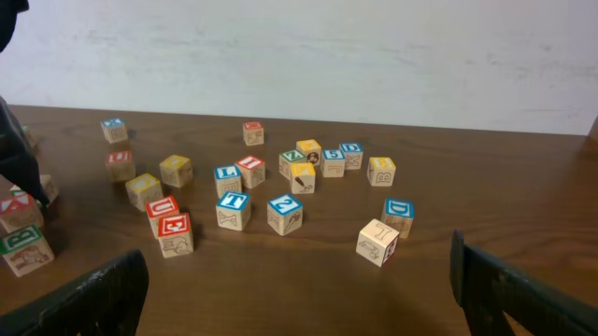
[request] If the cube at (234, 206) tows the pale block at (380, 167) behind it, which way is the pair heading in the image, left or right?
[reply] Left.
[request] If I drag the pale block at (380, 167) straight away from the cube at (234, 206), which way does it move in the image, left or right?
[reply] Right.
